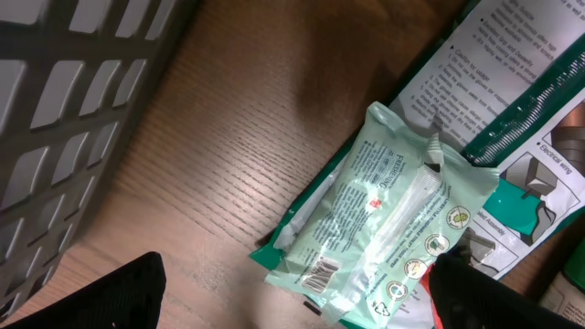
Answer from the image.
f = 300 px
How far left or right of the fingertips is the pale green packet? Tell me briefly.
=> Roughly 5.6 centimetres right for the pale green packet.
How far away from the viewer does the pale green packet sit? Tell me briefly.
=> Maybe 16.3 centimetres.
